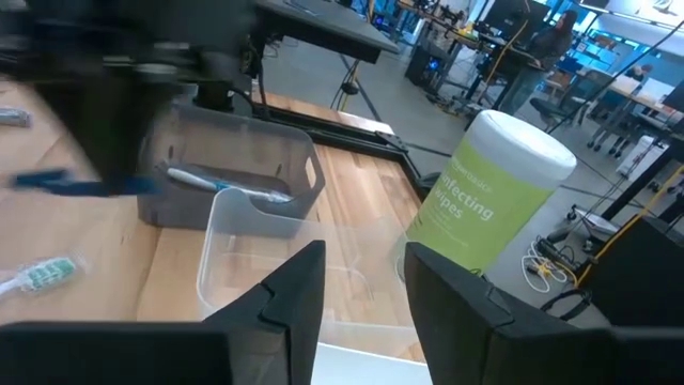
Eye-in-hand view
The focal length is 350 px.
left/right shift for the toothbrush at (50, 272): left 9.8 in
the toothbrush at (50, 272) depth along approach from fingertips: 5.8 in
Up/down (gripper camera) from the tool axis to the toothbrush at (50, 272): down
